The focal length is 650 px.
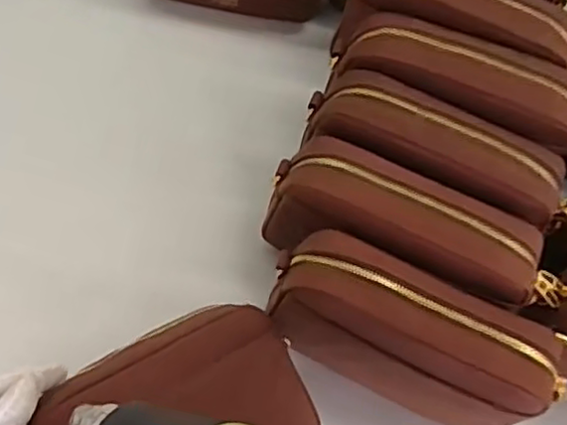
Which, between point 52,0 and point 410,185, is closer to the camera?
point 410,185

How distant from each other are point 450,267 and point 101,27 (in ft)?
1.419

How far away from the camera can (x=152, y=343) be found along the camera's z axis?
1.477 ft

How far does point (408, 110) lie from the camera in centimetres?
56.3

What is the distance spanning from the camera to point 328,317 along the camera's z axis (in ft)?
1.565

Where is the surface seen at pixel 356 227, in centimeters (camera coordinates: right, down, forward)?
(5.1, 1.2, 52.3)

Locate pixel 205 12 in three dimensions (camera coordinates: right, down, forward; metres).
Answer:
(-0.088, -0.215, 0.709)

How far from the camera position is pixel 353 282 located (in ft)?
1.551

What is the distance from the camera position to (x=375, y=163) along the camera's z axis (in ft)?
1.739

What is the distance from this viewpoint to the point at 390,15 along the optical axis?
572mm

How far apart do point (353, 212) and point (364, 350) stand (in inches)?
4.06

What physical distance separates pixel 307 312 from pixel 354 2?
11.62 inches

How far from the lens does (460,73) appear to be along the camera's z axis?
563mm

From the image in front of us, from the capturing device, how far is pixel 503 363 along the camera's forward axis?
1.531 ft

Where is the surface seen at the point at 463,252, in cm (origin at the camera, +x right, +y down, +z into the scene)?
(12.5, 3.0, 51.7)

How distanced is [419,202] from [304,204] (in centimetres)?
8.6

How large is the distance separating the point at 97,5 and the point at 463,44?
0.375 metres

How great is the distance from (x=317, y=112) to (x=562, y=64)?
0.198 metres

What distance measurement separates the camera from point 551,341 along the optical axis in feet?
1.629

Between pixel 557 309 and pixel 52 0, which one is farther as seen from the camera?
pixel 52 0
